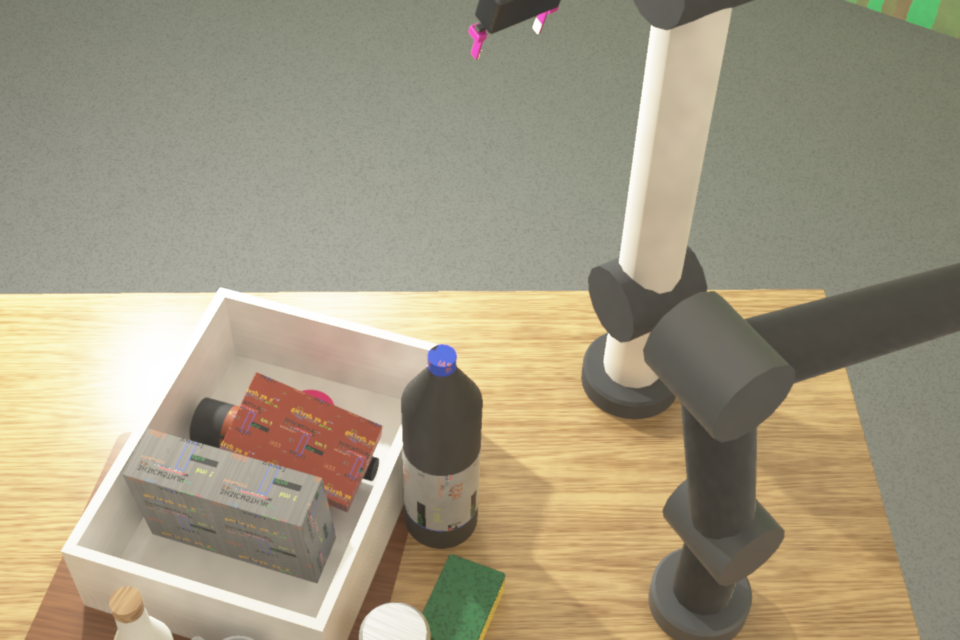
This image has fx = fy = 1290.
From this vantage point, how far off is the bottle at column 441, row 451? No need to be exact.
1.4 meters, roughly.
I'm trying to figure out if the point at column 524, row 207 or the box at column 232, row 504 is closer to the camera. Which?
It looks like the box at column 232, row 504 is nearer.
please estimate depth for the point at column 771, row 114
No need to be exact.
It's 3.0 meters away.
